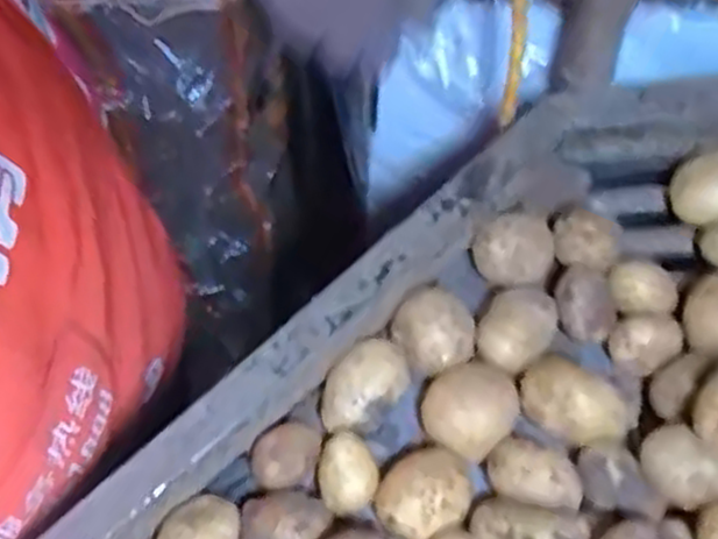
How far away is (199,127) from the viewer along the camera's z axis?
2.651 feet

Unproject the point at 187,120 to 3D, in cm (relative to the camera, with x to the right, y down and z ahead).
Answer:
(-15.6, -13.4, 80.9)

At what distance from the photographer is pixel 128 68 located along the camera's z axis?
31.13 inches

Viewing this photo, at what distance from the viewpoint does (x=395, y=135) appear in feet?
2.272

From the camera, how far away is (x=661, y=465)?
462 mm

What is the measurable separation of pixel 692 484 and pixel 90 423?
336mm

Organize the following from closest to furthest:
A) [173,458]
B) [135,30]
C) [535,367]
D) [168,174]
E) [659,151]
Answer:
[173,458] < [535,367] < [659,151] < [135,30] < [168,174]

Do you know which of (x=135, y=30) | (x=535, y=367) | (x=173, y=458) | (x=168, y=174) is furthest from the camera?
(x=168, y=174)

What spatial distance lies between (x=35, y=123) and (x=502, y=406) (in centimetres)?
28.5

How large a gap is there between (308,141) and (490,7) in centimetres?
56.0

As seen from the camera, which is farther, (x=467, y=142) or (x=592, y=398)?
(x=467, y=142)

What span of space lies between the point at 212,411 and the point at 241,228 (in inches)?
21.25

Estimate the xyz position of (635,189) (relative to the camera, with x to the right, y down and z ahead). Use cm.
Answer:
(17.9, -5.2, 60.6)

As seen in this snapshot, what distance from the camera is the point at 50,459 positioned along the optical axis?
0.487m

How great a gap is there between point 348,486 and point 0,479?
0.178 metres

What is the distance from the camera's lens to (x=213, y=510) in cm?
46.7

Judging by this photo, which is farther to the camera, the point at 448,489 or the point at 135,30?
the point at 135,30

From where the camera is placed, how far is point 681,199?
1.906ft

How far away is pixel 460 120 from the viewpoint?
0.663 meters

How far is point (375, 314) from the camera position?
0.506 m

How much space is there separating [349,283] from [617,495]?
180 mm

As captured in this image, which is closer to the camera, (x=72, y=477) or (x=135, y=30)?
(x=72, y=477)

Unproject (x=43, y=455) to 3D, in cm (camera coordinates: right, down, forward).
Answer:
(-17.4, 10.3, 47.8)
